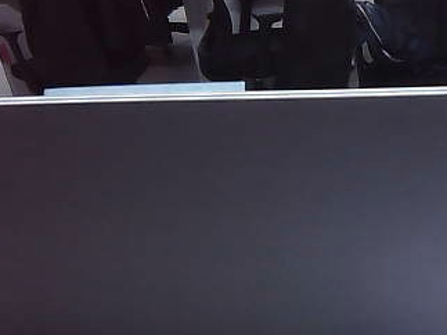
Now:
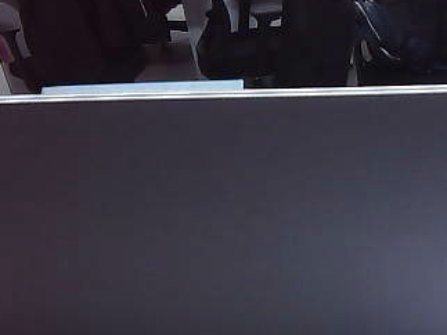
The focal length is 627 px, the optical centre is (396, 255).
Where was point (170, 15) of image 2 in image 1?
[172, 17]
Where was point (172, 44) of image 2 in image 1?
[173, 46]
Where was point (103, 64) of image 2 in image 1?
[104, 65]
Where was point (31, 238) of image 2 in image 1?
[33, 239]
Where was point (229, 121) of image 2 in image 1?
[230, 122]
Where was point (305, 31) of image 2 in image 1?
[306, 32]
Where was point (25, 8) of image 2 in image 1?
[27, 10]
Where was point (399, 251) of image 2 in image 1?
[400, 252]
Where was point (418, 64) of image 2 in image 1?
[419, 65]
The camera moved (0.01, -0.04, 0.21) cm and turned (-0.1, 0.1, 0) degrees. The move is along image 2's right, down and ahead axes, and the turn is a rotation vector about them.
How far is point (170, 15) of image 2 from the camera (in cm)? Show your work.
In image 1: (172, 17)
Lens distortion: small
Without the rotation = (172, 17) rotated by (0.1, -0.1, 0) degrees = (171, 16)
Disparity in x = 171 - 170 = 1 px, too small to triangulate
Depth by eye ≈ 368.0 cm
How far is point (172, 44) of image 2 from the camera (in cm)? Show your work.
In image 1: (173, 46)
Lens distortion: small
Without the rotation = (173, 46) rotated by (0.1, -0.1, 0) degrees = (172, 45)
Disparity in y = 45 - 44 = 1 px, too small to triangulate
Depth by eye ≈ 370.7 cm
